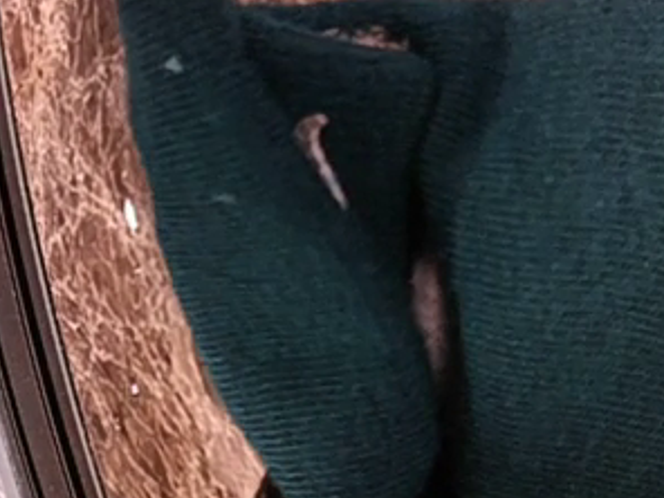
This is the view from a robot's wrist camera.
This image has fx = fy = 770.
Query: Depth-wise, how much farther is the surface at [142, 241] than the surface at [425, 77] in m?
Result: About 0.058 m
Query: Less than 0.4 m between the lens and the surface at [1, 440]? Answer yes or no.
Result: Yes
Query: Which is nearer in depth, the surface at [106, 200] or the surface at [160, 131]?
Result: The surface at [160, 131]
